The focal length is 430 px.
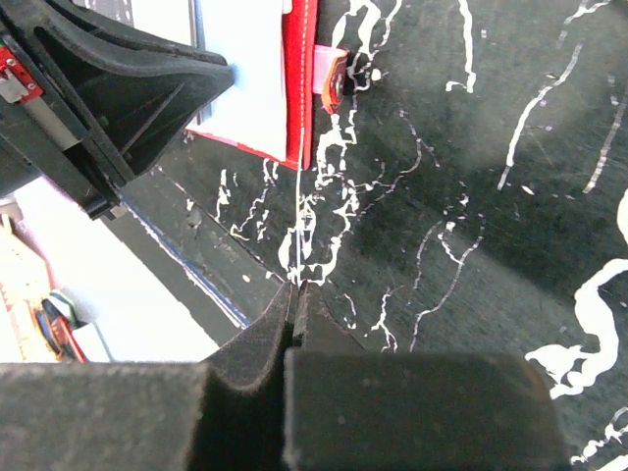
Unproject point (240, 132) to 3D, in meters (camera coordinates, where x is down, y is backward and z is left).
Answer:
(-0.059, -0.247, 0.042)

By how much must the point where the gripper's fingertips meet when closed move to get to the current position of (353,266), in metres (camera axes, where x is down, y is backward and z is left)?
(-0.002, -0.083, -0.027)

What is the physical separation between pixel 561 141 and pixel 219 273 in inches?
10.16

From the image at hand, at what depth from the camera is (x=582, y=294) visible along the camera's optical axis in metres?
0.157

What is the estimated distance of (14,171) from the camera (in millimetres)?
165

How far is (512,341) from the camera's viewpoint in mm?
183

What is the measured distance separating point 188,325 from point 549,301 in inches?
12.78

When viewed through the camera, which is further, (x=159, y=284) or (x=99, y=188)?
(x=159, y=284)

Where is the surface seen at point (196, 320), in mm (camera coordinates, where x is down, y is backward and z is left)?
(78, -389, 107)

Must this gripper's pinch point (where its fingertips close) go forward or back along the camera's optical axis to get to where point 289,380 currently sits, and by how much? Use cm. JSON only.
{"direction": "back", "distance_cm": 11.0}

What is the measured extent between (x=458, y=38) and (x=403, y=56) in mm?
24

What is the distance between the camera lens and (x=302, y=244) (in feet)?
0.838

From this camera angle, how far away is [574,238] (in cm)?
15.2

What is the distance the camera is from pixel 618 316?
0.151 meters

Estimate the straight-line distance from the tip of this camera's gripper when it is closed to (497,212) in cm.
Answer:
8.6

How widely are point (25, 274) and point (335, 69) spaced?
28.55 inches

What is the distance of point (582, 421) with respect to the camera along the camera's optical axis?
6.79 inches

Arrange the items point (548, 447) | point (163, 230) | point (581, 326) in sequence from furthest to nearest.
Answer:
point (163, 230) → point (581, 326) → point (548, 447)

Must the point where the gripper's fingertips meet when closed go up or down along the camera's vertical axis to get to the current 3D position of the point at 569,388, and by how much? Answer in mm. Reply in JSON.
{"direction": "down", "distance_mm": 44}

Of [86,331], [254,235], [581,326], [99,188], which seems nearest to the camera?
[581,326]

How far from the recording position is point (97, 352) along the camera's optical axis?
2.133 feet

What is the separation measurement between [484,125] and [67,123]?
15.5cm

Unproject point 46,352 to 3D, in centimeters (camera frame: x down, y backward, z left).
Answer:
(20.4, -73.8, 46.5)

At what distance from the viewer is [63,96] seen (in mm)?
152

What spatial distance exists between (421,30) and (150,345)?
1.514 feet

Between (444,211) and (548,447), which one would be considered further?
(444,211)

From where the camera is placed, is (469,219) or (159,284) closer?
(469,219)
